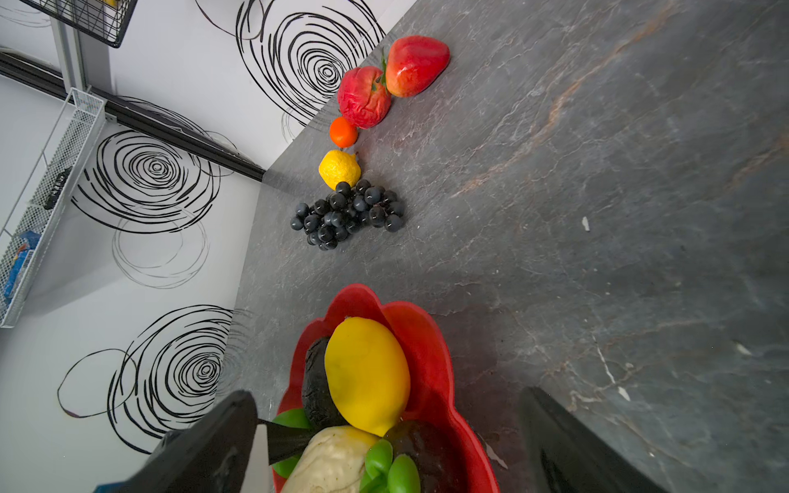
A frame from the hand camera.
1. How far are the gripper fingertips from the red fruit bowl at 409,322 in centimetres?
11.5
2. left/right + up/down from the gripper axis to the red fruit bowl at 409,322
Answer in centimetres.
1.6 to the right, then 5.4 down
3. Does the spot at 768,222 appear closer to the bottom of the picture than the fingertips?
no
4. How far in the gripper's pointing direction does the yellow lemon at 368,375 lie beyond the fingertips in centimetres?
8.1
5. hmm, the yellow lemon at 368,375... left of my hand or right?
left
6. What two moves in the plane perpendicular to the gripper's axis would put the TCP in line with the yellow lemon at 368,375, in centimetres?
1.5 to the left, then 8.5 down
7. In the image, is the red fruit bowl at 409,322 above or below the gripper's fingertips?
above
